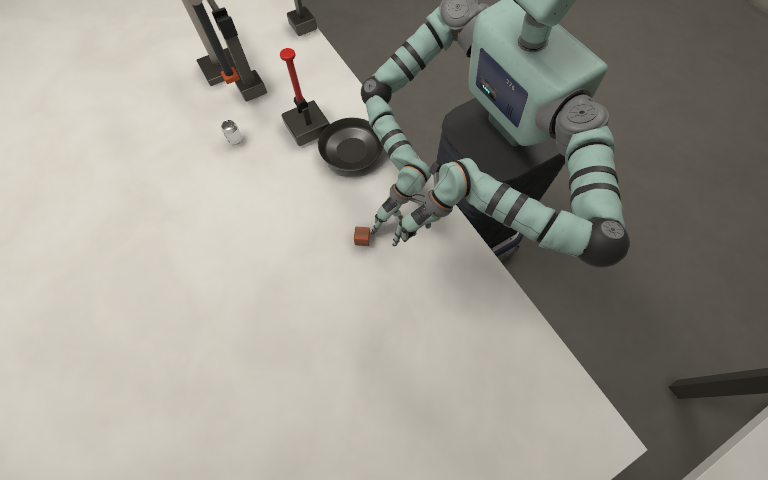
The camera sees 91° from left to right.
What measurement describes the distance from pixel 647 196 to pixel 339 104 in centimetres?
181.0

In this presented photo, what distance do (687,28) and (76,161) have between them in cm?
373.2

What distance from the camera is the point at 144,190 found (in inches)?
49.10

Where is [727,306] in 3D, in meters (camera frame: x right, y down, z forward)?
(1.679, 0.325, 1.855)

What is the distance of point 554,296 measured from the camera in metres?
1.884

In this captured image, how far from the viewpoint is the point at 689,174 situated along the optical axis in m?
2.184

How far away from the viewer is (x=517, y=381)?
986 millimetres

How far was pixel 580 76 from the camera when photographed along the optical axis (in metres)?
0.845

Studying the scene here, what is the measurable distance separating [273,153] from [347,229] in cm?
39.7

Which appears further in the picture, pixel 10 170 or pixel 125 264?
pixel 10 170

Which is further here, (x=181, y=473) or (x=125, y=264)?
(x=125, y=264)

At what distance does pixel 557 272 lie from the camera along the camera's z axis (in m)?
1.938

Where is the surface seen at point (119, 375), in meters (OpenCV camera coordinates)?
(-0.698, 0.358, 1.002)

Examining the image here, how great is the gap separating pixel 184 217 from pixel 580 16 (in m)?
3.037

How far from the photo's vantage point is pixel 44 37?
5.154 feet

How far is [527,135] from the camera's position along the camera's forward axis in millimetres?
998

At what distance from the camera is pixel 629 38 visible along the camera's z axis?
8.773 feet

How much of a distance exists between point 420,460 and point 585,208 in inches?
27.05

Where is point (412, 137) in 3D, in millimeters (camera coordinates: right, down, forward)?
(174, -626, 2317)

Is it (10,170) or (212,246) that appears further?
(10,170)

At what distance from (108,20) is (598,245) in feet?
6.709

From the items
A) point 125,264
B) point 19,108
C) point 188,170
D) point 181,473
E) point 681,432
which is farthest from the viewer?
point 681,432

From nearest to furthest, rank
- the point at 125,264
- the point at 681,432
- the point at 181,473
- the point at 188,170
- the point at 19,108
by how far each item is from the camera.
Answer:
the point at 181,473 → the point at 125,264 → the point at 188,170 → the point at 19,108 → the point at 681,432
